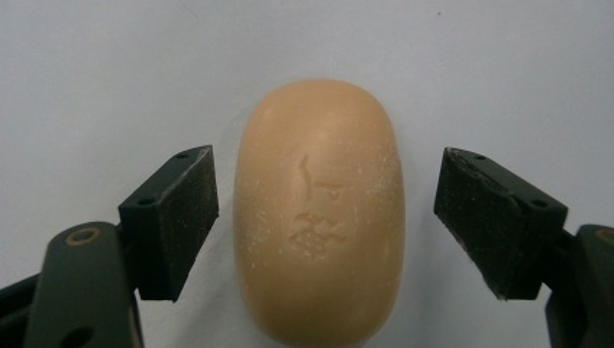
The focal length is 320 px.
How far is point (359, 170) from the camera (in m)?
0.09
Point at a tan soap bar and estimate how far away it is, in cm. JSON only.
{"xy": [320, 200], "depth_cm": 8.8}
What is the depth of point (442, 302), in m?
0.12
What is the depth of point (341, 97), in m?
0.10
